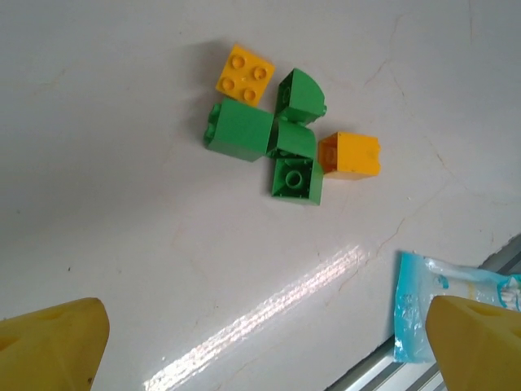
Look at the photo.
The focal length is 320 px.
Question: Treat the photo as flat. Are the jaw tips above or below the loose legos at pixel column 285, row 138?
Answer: The jaw tips appear below the loose legos at pixel column 285, row 138 in the photo.

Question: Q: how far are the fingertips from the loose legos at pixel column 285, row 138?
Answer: The gap from the gripper tips to the loose legos at pixel column 285, row 138 is around 162 mm.

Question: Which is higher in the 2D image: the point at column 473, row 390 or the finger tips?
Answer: In the 2D image, the finger tips appear higher than the point at column 473, row 390.

